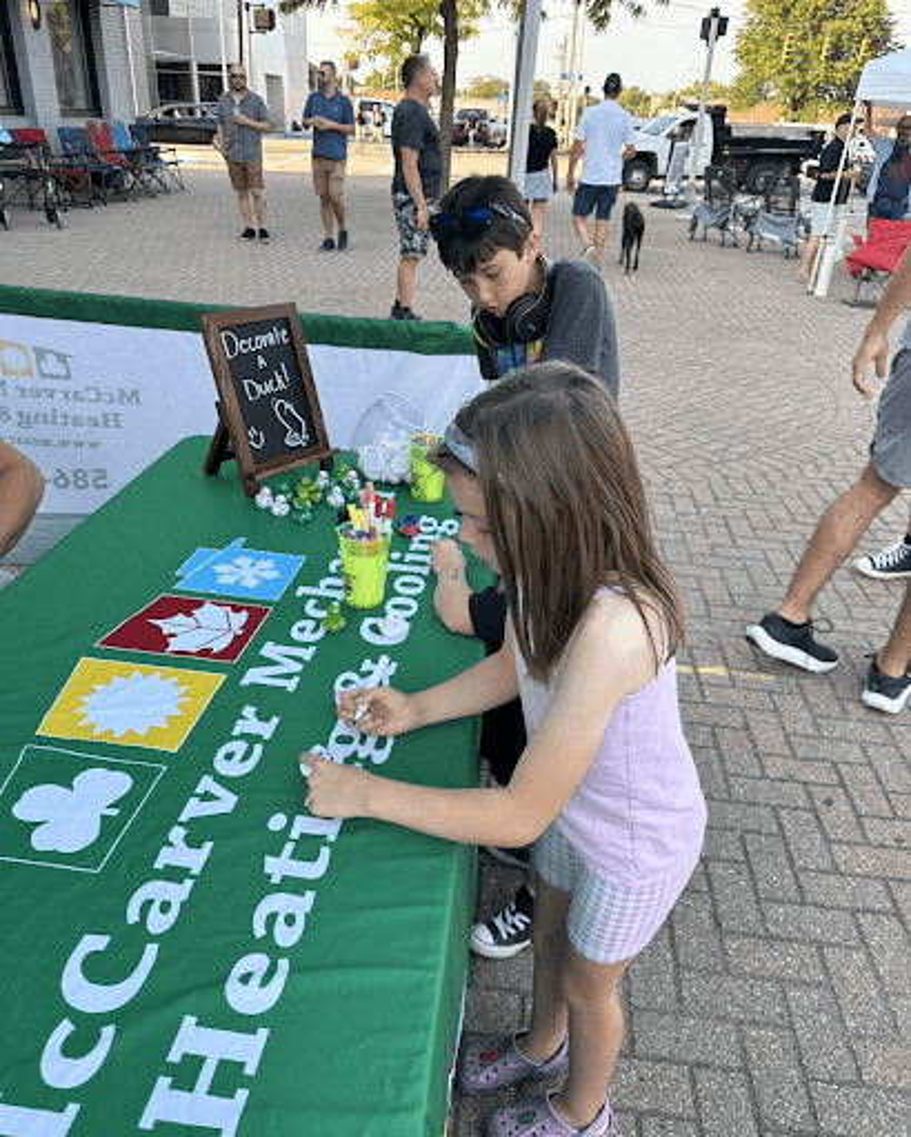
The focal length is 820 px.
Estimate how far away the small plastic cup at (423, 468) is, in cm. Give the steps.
Opposite edges: (424, 432), (428, 502)
True size ~ 23.0 cm
Apparent size = sqrt((428 - 424)**2 + (502 - 432)**2) = 70 px
Depth = focal length * true size / apparent size = 820 * 23.0 / 70 = 269.4 cm
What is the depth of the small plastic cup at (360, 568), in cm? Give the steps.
Opposite edges: (364, 536), (357, 610)
True size ~ 18.0 cm
Apparent size = sqrt((364 - 357)**2 + (610 - 536)**2) = 74 px
Depth = focal length * true size / apparent size = 820 * 18.0 / 74 = 199.5 cm
